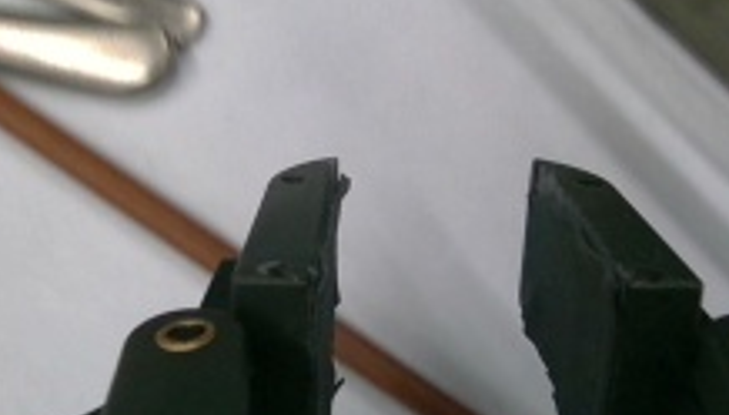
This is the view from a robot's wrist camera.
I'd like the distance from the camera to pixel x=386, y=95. 15.7 centimetres
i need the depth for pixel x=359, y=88 15.7 centimetres
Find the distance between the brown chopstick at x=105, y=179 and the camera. 14.8 centimetres
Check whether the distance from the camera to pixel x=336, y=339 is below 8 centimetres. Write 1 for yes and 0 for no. 0
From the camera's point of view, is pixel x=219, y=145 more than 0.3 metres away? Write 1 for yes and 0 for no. 0
